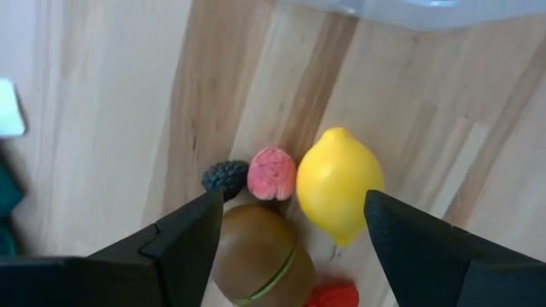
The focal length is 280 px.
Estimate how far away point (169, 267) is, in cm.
6.2
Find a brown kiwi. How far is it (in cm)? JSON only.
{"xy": [259, 255], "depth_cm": 13.7}
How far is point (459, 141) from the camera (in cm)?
15.3
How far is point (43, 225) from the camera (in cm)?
19.5
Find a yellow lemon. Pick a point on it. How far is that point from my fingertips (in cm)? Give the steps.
Where the fingertips would meet: pixel (300, 204), depth ≈ 11.0 cm
Yellow lemon: pixel (338, 184), depth ≈ 12.9 cm
Ahead = object depth − fingertip depth = 12.9 − 11.0 = 1.9 cm
Right of the fingertips ≈ 1.9 cm
Down from the fingertips ≈ -0.6 cm
Total distance = √(ahead² + right² + down²) = √(1.9² + 1.9² + (-0.6)²) = 2.8 cm
